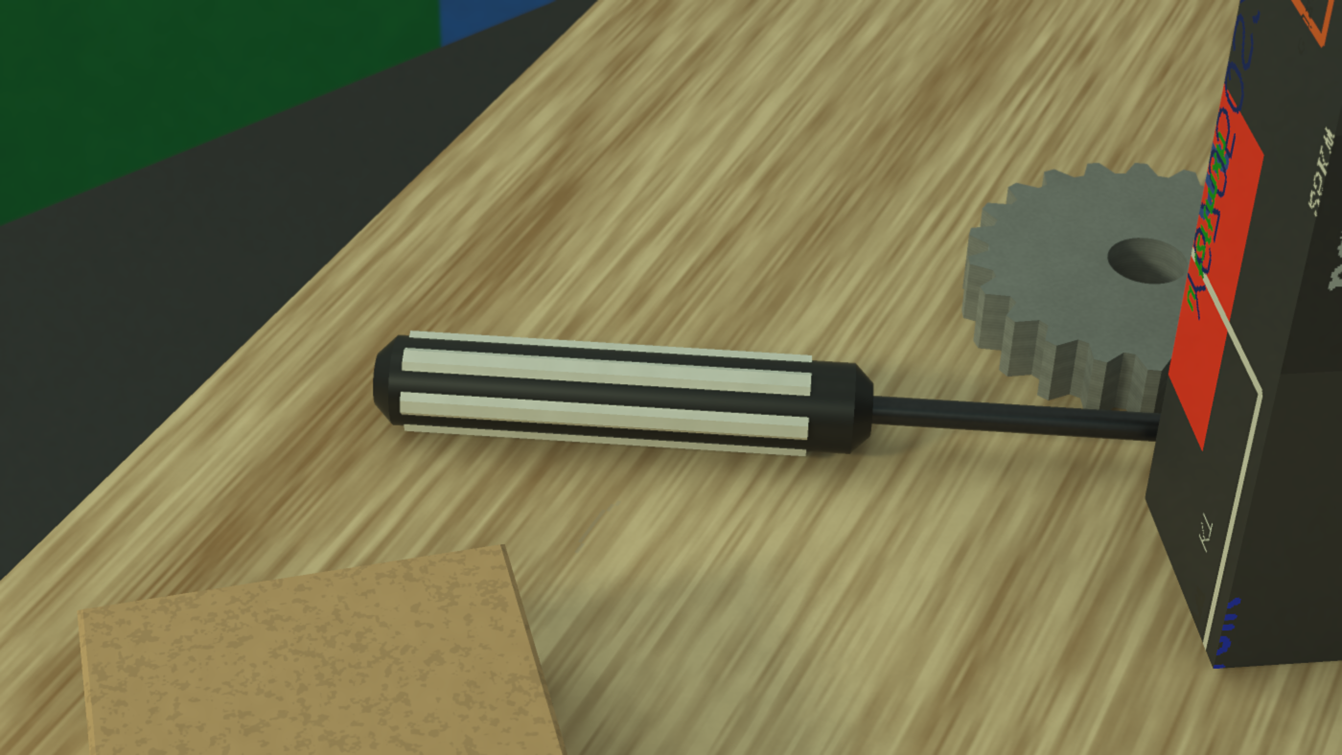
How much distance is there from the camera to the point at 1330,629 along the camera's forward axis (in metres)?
0.342

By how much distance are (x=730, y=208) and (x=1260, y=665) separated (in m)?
0.138

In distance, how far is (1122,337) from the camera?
1.275 ft

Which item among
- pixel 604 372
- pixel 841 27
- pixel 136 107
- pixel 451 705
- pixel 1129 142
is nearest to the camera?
pixel 451 705

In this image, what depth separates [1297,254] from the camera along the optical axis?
303mm

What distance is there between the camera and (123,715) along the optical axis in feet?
0.990

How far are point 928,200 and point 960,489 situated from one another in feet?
0.265

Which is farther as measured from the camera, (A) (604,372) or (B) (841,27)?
(B) (841,27)

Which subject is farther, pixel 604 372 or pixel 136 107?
pixel 136 107

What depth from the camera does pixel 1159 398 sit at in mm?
387

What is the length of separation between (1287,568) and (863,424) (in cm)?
7.2

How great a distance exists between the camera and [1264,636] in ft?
1.120

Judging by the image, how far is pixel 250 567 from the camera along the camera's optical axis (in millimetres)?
358

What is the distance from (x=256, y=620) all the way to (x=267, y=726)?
0.020m

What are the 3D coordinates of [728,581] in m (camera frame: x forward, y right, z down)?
(0.358, 0.009, 0.031)

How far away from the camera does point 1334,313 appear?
30.6cm

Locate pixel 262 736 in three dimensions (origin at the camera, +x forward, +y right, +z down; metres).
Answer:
(0.300, -0.051, 0.045)

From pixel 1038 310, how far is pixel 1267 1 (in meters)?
0.095

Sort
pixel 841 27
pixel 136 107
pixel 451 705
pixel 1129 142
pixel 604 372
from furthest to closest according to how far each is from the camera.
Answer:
1. pixel 136 107
2. pixel 841 27
3. pixel 1129 142
4. pixel 604 372
5. pixel 451 705

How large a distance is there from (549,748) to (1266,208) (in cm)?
11.7

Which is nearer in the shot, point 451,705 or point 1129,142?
point 451,705

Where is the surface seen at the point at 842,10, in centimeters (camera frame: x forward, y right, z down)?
(49.4, 3.5, -7.6)

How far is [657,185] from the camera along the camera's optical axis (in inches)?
17.38
